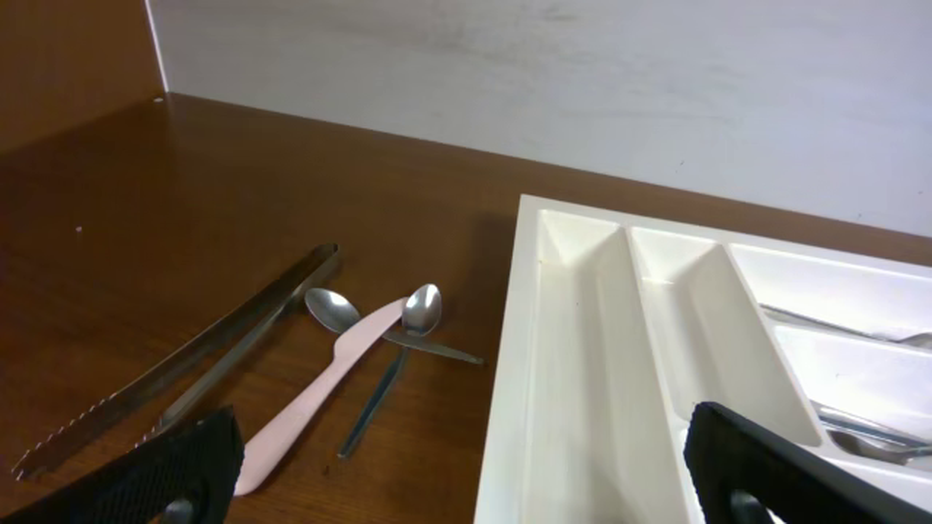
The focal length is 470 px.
In the left-right direction, the spoon at (x=423, y=306) is displaced from the claw by 31 mm left.
For the fingers to line up with the pink knife, the hand should shift 106 mm left.
The fingertips would draw even with the spoon at (x=423, y=306) after a forward move of 212 mm.
